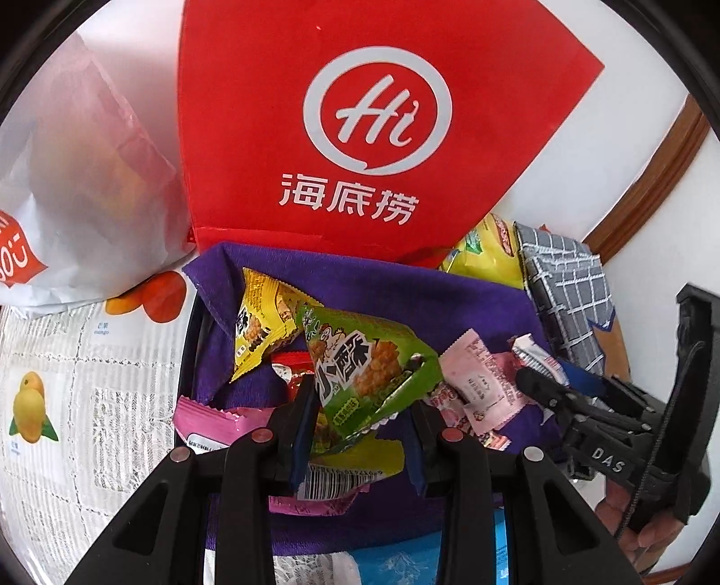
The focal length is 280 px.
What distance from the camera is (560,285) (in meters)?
0.32

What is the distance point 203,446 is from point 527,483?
11.2cm

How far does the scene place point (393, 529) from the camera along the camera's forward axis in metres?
0.13

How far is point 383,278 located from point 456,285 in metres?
0.07

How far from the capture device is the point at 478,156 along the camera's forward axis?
147 millimetres

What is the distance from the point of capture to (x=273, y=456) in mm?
70

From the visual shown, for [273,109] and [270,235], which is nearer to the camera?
[273,109]

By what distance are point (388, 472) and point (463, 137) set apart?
184 mm

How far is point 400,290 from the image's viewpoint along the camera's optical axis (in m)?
0.24

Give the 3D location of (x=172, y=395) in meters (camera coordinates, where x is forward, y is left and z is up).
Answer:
(0.161, 0.131, -0.060)

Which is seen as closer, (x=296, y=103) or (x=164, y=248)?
(x=296, y=103)

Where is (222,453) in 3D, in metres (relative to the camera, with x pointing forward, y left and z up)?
(0.070, 0.041, -0.043)

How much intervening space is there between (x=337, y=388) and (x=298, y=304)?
95 millimetres

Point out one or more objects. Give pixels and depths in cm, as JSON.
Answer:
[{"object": "green snack packet", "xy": [363, 372], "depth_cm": 8.5}]

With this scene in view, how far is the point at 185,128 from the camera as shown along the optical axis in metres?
0.11

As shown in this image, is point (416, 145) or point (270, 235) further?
point (270, 235)

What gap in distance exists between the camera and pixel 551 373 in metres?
0.17

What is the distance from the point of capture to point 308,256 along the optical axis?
211 millimetres
